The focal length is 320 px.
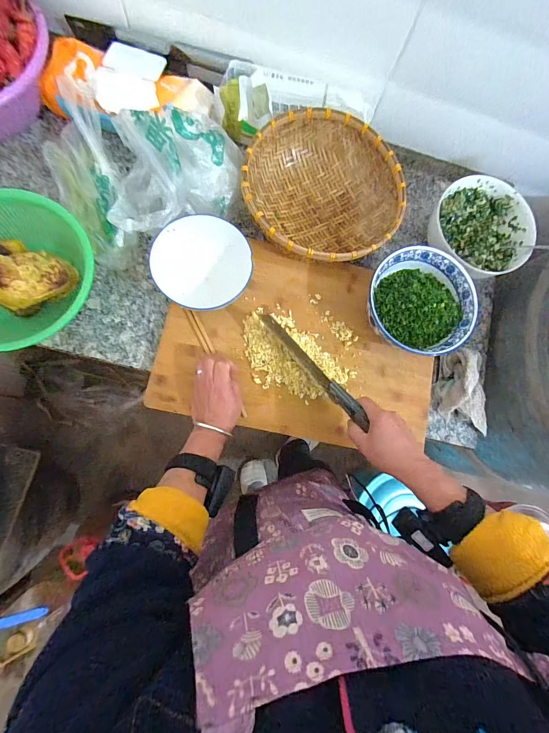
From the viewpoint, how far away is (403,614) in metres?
0.22

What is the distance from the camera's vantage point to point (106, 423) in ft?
3.69

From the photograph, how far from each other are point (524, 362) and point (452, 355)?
108 millimetres

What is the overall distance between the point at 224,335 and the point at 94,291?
0.23 meters

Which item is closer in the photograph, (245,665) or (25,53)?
(245,665)

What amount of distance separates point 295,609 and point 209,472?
22.4cm

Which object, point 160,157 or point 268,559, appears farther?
point 160,157

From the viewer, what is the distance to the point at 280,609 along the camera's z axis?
0.22m

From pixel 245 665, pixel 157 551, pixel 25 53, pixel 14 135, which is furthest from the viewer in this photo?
pixel 14 135

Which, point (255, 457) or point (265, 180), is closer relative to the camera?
point (265, 180)

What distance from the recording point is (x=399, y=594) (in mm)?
236

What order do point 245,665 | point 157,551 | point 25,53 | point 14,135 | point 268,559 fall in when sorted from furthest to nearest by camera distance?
1. point 14,135
2. point 25,53
3. point 157,551
4. point 268,559
5. point 245,665

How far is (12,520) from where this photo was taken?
65.7 centimetres

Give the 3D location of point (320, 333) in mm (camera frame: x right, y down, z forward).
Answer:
(79, -57, 540)

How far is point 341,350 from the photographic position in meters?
0.54

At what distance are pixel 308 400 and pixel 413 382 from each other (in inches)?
7.49

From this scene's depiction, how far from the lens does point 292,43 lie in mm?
529

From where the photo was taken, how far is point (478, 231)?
1.819 ft

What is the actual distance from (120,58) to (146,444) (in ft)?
3.49

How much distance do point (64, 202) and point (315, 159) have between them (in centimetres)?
44.4

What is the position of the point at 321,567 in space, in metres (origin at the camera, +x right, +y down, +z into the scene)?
(0.038, 0.163, 0.258)

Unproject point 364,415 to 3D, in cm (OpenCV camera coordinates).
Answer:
(12.4, 6.8, 43.2)

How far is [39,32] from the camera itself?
1.596 feet
